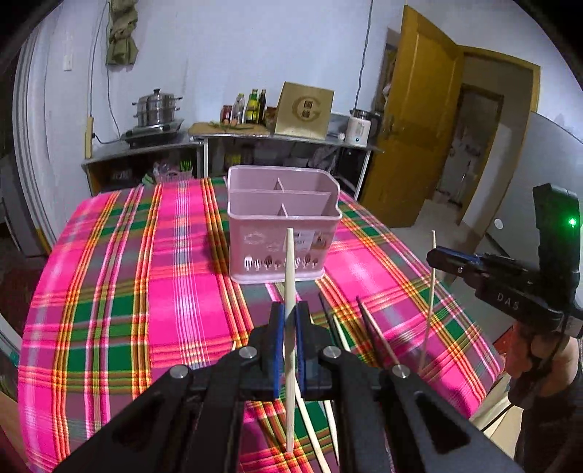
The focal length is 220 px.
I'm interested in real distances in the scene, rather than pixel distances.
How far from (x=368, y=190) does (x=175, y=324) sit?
5.215ft

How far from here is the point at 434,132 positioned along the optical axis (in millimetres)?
1385

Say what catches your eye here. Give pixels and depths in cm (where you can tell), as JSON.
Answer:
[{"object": "plaid-covered counter", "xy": [109, 291], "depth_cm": 25.4}, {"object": "pink basket", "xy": [255, 222], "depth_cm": 26.0}, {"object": "pale chopstick", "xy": [290, 291]}]

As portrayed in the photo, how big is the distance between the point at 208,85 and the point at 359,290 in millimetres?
1532

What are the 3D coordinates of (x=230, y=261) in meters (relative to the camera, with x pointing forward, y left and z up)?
(0.329, 0.087, -0.017)

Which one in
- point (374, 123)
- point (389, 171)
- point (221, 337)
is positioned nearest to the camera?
point (221, 337)

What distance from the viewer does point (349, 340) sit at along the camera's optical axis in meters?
0.265

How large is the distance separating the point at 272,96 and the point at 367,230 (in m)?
1.343

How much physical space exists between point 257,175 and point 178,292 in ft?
0.664

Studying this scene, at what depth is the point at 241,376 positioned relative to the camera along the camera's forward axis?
0.068 m

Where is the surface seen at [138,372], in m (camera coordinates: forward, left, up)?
(0.184, 0.170, -0.139)

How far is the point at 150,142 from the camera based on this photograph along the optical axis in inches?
35.82

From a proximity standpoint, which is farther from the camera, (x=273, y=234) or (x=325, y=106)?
(x=325, y=106)

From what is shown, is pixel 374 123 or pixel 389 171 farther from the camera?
pixel 389 171

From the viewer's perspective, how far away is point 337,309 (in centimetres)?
30.1

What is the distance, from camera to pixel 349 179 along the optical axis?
1605 mm

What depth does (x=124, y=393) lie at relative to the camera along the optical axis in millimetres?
158

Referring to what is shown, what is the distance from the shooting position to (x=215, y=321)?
260 millimetres
